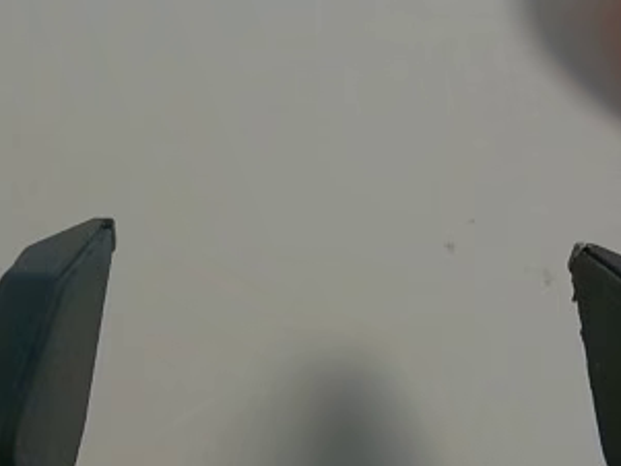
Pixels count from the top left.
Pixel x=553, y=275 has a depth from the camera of 0.197 m.
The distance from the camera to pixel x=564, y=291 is 0.194 m.
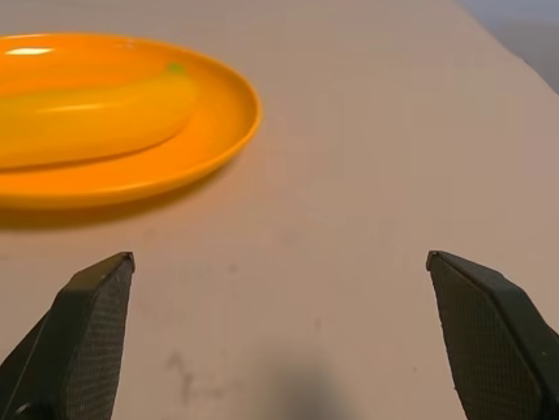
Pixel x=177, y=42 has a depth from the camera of 0.411 m.
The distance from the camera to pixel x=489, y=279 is 0.108 m.
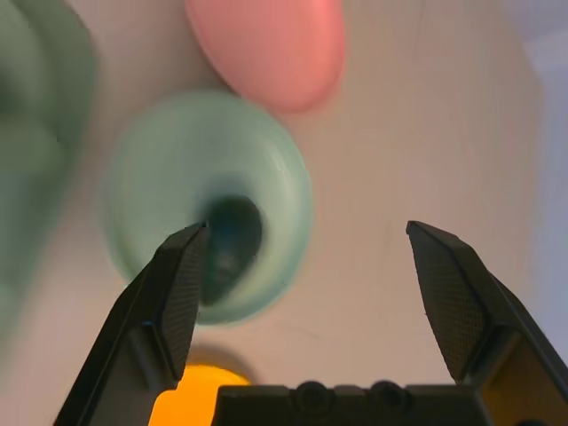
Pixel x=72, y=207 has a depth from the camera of 0.243 m.
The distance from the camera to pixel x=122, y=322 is 0.078 m.
